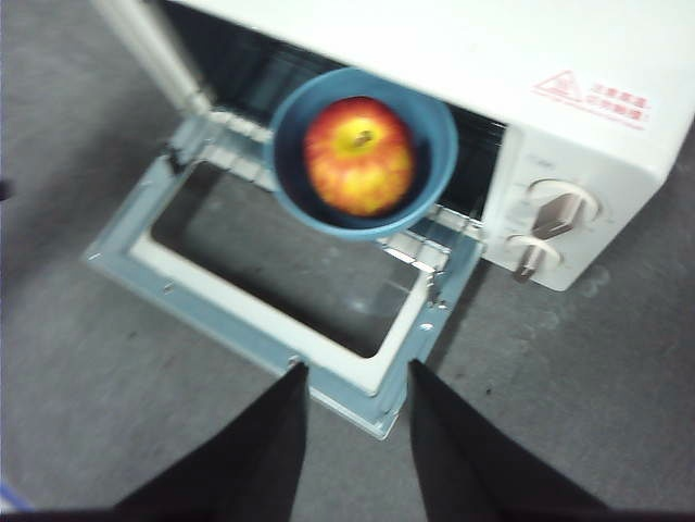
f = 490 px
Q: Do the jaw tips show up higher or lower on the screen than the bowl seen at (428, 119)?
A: lower
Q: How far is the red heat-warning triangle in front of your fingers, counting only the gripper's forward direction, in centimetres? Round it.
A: 13
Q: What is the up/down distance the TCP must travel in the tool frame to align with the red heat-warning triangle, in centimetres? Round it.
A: 6 up
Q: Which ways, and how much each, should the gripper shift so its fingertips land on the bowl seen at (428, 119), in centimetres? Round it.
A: 5 right, 4 up, 22 forward
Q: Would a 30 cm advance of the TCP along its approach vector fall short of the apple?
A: nope
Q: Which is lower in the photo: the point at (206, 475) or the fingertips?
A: the point at (206, 475)
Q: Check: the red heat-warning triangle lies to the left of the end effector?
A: nope
